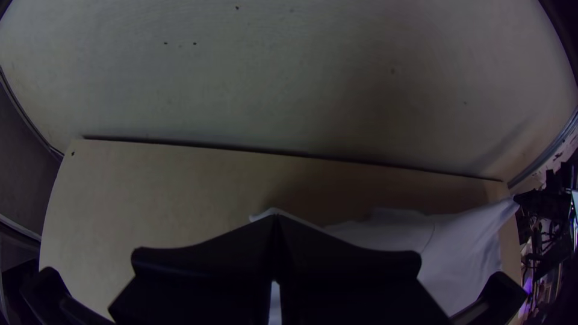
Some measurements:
Calculate the distance from pixel (x=372, y=108) to pixel (x=116, y=47).
1) 297 mm
2) 441 mm
1) 297 mm
Q: distance between pixel (x=166, y=95) and pixel (x=315, y=213)?
1) 83 mm
2) 227 mm
3) 116 mm
4) 162 mm
2) 227 mm
How far into the scene is pixel (x=166, y=95), counting from the camera?
1) 208 mm
2) 441 mm
1) 208 mm
Has pixel (x=171, y=156) got more than 100 mm of space between it and the camera?
1) No
2) Yes
2) Yes
What is the distance between the camera and pixel (x=247, y=185)?
1) 252 mm
2) 134 mm
1) 252 mm
In this picture, how far from the camera is pixel (x=372, y=108)?
1) 601 mm
2) 366 mm
3) 223 mm
3) 223 mm
Distance of pixel (x=116, y=47) from the lens?
1) 140 mm
2) 72 mm
3) 272 mm
1) 140 mm
Pixel (x=281, y=207) — depth?
1) 347 mm
2) 244 mm
3) 171 mm
2) 244 mm
